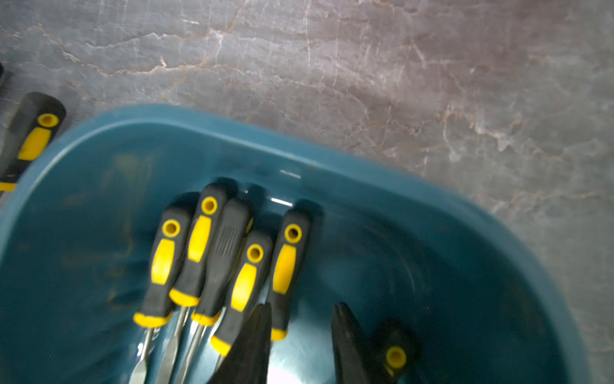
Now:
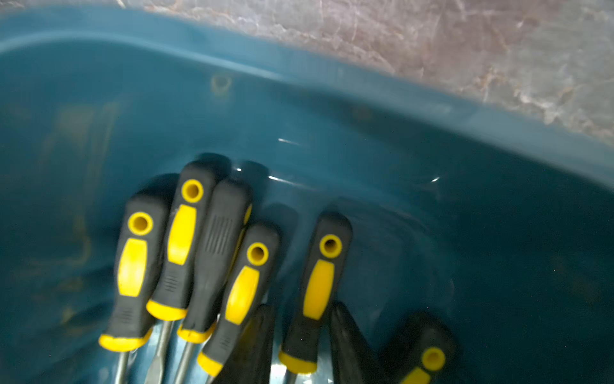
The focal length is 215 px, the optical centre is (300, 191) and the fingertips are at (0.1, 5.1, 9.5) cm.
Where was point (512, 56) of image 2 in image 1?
[466, 96]
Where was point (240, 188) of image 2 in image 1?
[244, 206]
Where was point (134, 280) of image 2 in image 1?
[163, 271]
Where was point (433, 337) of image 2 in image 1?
[397, 338]
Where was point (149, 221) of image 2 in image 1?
[177, 227]
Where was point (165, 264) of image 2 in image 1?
[185, 261]
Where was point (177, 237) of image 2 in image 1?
[196, 240]
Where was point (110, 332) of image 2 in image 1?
[142, 311]
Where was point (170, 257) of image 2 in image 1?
[190, 255]
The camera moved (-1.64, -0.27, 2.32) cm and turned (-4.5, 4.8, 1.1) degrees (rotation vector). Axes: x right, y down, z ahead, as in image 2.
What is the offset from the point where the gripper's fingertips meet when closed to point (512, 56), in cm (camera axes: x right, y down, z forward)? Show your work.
Match in image 1: (466, 96)
Lens distortion: small
Without the rotation = (466, 96) rotated by (4.5, -4.8, -1.1) degrees = (443, 78)
Parallax in x = 443 - 512 = -69 px
Pixels from centre = 443 - 300 = 143 px
Depth = (focal length * move right - pixels from centre * move ahead) / parallax = (215 * (-1.64) - 143 * 2.32) / (-69) = (-352.6 - 331.76) / (-69) = -684.36 / (-69) = 9.9 cm
Right of the camera: about 9.8 cm
Down from the camera: about -5.8 cm
Offset = (right, down, depth) - fingertips = (9.8, -5.8, 9.9) - (0.1, 5.1, 9.5) = (9.7, -10.9, 0.4) cm
Between the fingers? no
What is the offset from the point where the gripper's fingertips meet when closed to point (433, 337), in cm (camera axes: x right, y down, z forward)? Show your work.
Match in image 1: (397, 338)
Lens distortion: small
Without the rotation = (397, 338) rotated by (4.5, -4.8, -1.1) degrees = (375, 309)
Parallax in x = 375 - 433 = -58 px
Pixels from centre = 375 - 300 = 75 px
Depth = (focal length * move right - pixels from centre * move ahead) / parallax = (215 * (-1.64) - 75 * 2.32) / (-58) = (-352.6 - 174) / (-58) = -526.6 / (-58) = 9.1 cm
Right of the camera: about 5.6 cm
Down from the camera: about 5.8 cm
Offset = (right, down, depth) - fingertips = (5.6, 5.8, 9.1) - (0.1, 5.1, 9.5) = (5.5, 0.7, -0.4) cm
Between the fingers? no
